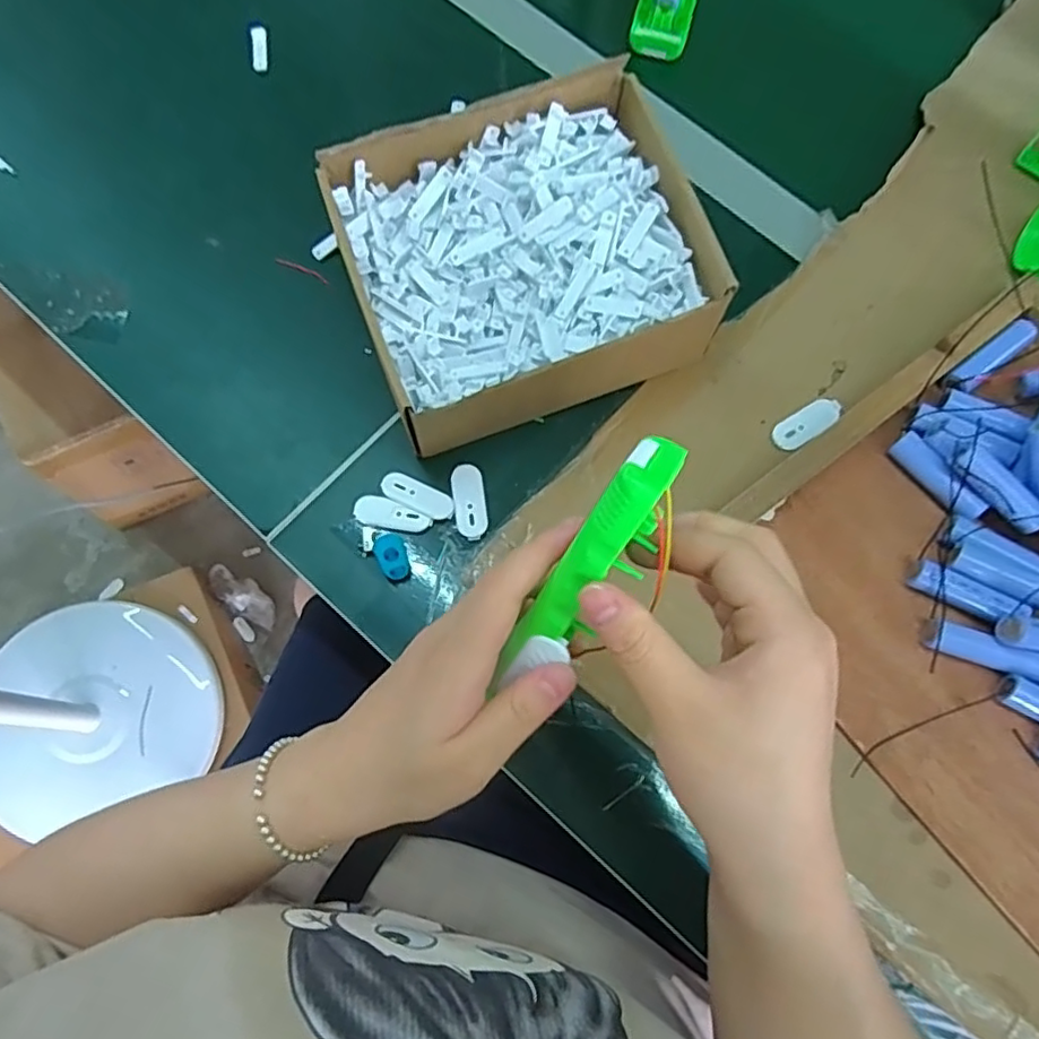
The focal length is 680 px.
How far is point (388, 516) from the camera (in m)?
0.433
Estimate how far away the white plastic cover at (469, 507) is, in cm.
43.6
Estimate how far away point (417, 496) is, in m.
0.435
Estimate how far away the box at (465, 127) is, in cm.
43.6
